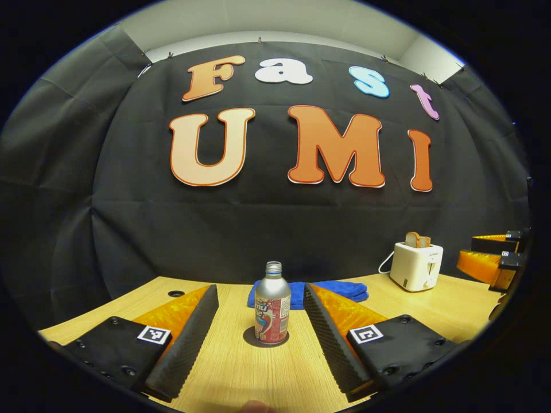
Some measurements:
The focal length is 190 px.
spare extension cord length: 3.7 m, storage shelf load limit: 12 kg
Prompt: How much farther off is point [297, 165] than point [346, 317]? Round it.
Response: roughly 46 cm

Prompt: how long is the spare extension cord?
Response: 3.7 m

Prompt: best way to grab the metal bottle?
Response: Grip it around the body, keeping it upright.

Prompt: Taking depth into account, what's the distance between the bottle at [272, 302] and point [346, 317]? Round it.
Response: roughly 18 cm

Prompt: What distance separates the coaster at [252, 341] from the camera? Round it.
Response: roughly 25 cm

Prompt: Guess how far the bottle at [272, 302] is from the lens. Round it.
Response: roughly 24 cm

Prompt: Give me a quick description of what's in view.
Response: A gripper's open jaws sit either side of a metal bottle on a wooden table, with a blue cloth, a white toaster holding bread and another orange-fingered gripper nearby, and big letters reading "Fast UMI" on a black backdrop.

